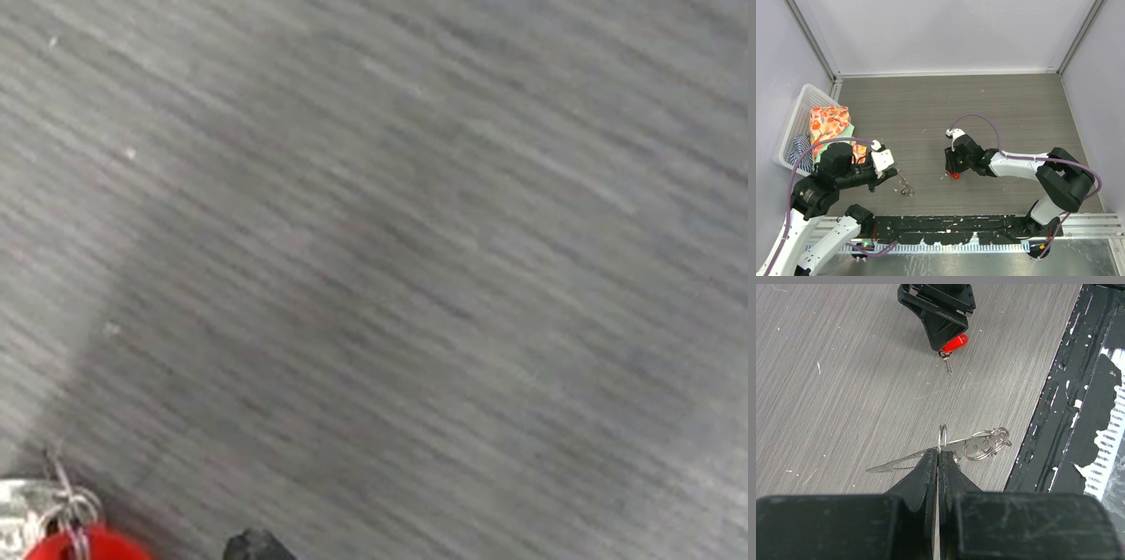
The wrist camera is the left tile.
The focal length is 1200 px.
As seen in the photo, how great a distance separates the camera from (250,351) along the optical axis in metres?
0.16

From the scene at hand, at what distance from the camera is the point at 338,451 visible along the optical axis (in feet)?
0.52

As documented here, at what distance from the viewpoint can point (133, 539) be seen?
0.528 ft

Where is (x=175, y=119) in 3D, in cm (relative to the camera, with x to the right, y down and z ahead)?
(-2.6, -2.1, 15.7)

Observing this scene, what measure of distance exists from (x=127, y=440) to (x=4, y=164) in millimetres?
41

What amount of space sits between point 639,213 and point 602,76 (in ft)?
0.06

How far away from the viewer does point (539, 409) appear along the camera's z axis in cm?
15.9

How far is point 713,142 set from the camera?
156 mm

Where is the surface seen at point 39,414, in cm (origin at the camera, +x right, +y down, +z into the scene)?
(-4.6, 1.8, 16.0)

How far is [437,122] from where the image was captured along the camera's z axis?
0.16 metres

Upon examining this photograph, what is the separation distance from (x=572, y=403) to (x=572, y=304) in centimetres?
1.3

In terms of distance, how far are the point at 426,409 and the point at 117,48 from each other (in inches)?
2.44

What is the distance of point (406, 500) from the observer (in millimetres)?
160

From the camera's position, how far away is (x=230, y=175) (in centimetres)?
15.7

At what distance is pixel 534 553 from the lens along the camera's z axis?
0.16 meters

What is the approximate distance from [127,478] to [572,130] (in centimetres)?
7.2

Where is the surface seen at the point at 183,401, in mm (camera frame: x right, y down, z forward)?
(-26, 16, 160)
